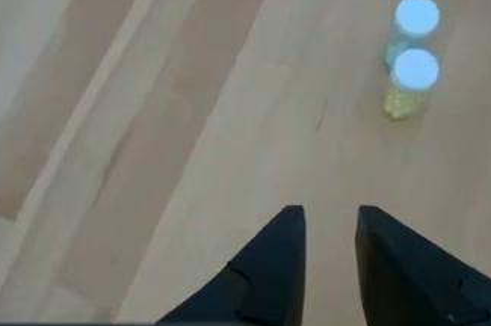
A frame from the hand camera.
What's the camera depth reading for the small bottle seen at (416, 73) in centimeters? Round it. about 29 centimetres
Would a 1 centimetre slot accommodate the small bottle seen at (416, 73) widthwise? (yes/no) no
